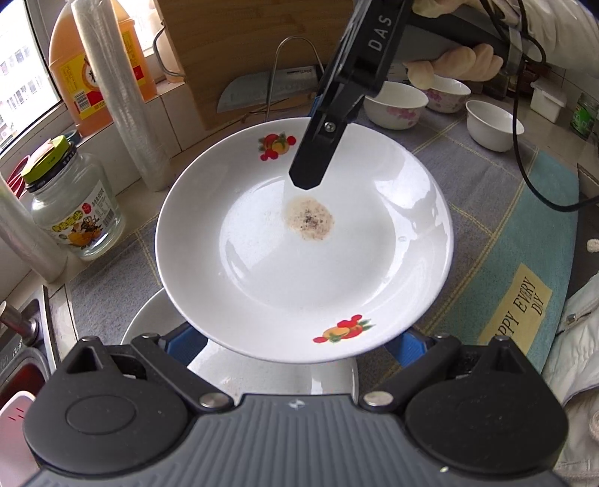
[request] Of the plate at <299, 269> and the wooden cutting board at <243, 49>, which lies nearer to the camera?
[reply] The plate
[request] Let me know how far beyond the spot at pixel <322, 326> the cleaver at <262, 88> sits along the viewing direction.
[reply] About 8.2 inches
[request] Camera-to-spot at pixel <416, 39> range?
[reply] About 4.8 inches
